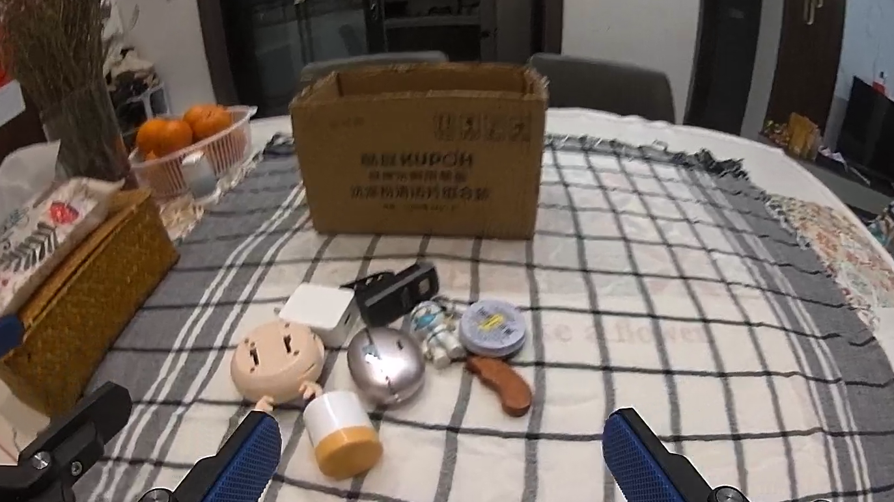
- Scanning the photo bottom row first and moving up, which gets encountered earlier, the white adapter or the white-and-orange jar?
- the white-and-orange jar
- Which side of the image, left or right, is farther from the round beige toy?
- right
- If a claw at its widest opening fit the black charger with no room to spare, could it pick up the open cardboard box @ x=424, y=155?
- no
